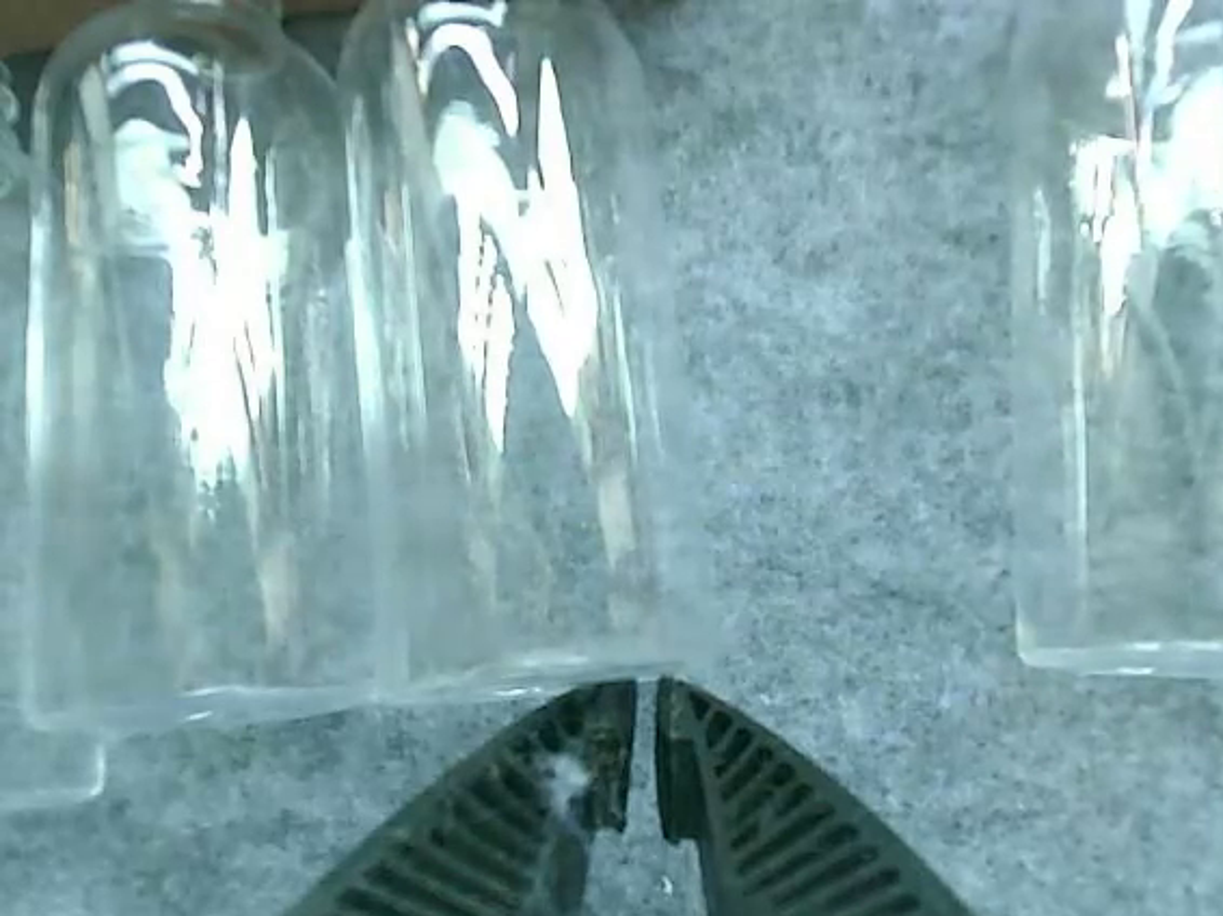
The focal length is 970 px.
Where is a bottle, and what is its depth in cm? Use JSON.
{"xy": [541, 556], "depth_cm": 14.3}
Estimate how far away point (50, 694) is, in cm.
14.4
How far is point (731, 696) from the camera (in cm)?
13.7
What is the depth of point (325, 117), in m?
0.141
